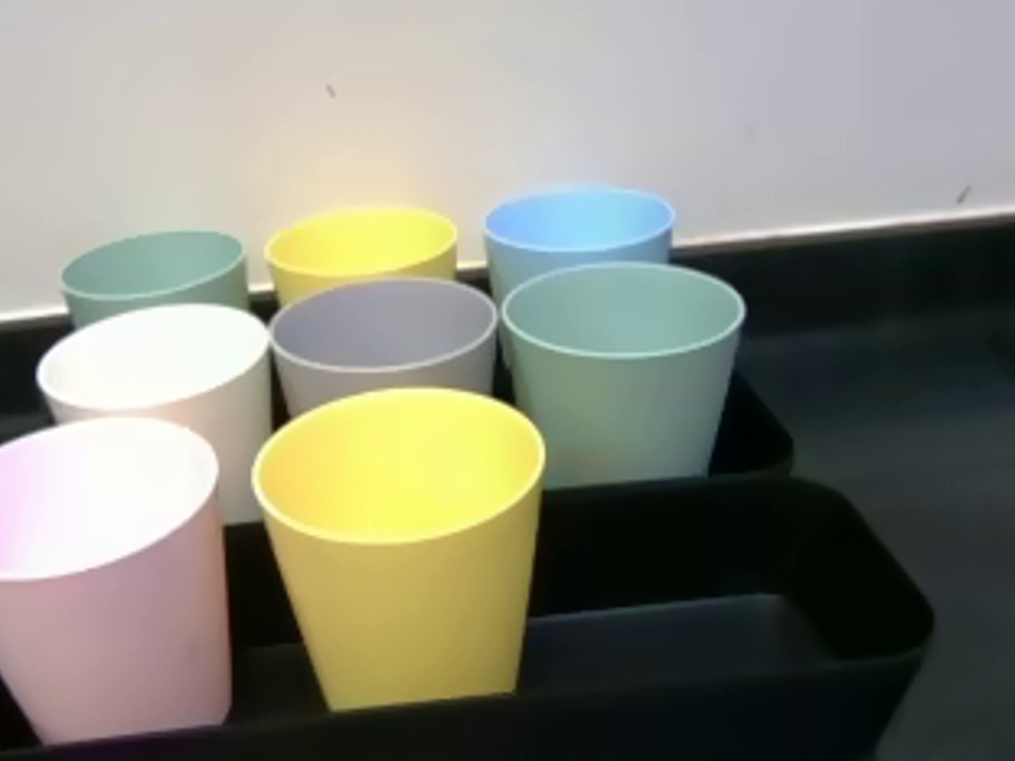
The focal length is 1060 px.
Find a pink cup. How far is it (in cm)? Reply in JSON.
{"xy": [66, 530], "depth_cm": 29.9}
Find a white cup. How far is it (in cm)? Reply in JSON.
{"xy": [171, 360], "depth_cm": 36.1}
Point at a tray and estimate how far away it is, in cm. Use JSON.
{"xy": [729, 612], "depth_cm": 33.7}
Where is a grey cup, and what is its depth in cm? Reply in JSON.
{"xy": [393, 334], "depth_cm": 37.8}
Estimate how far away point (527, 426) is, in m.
0.275
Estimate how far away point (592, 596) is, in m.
0.341
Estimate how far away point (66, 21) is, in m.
0.428
